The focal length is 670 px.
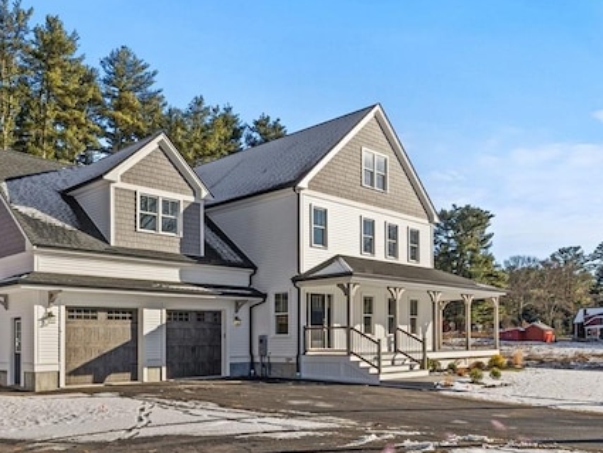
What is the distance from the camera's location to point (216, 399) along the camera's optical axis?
15.3 m

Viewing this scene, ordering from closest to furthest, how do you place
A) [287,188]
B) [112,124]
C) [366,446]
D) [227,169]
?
[366,446], [287,188], [227,169], [112,124]

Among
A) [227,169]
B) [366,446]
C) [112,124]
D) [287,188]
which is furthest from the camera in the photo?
[112,124]

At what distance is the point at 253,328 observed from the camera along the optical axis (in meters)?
23.5

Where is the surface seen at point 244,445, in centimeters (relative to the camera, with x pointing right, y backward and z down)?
(-80, -952, 307)

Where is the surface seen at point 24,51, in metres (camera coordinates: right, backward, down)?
(-17.15, -40.24, -10.82)

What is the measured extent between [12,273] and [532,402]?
1399cm

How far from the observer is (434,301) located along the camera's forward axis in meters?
25.8

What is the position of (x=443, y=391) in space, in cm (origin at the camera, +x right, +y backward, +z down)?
(372, -1824, 433)

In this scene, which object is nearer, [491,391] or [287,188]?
[491,391]

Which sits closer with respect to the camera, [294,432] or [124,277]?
[294,432]

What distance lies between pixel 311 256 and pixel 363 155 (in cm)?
521

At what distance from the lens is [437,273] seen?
92.5ft

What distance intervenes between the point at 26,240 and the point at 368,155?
44.4ft

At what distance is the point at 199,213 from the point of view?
75.2ft

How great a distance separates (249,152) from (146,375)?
12341mm

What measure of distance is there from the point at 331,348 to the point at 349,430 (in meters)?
12.3

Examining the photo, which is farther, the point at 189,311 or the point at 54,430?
the point at 189,311

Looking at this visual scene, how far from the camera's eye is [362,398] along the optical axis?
640 inches

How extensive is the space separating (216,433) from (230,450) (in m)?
1.40

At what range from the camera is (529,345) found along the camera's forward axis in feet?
162

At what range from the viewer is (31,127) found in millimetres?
40387

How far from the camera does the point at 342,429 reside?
11.2 meters
